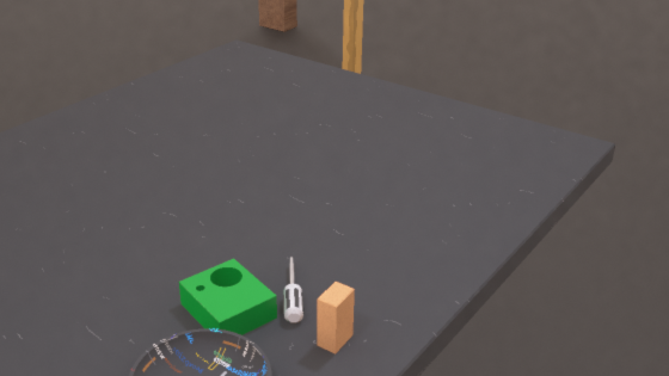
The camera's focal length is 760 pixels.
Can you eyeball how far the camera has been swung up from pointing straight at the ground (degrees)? 59
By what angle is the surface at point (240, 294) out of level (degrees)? 0
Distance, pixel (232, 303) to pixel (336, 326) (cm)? 10
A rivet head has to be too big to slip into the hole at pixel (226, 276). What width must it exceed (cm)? 3
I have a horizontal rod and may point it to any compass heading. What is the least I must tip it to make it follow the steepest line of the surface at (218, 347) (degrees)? 44
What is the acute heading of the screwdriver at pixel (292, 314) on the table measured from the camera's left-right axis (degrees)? 86
